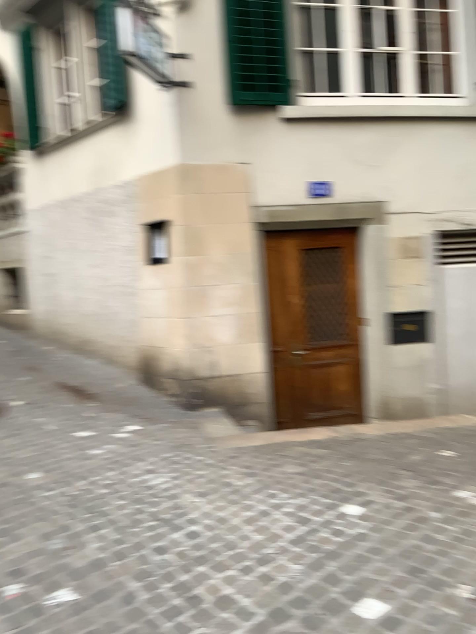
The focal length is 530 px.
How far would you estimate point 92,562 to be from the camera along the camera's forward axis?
243 centimetres

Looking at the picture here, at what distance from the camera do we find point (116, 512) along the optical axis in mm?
2887

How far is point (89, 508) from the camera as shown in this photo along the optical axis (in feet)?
9.71

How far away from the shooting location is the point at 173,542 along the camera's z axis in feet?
8.36

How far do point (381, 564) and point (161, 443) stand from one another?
2126 millimetres

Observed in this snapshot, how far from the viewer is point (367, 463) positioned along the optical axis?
3.49m

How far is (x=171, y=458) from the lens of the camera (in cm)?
369

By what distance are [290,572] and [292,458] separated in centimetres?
138

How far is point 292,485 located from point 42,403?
2.83 meters

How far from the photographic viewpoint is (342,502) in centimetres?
288

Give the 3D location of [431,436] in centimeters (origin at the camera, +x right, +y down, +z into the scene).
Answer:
(149, 97, 407)

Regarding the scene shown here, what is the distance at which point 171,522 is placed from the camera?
2.74 metres

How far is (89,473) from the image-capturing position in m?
3.44

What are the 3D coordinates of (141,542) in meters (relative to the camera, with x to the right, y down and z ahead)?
(-0.46, 1.13, 2.57)

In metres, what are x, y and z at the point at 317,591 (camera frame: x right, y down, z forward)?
(0.32, 1.13, 2.12)
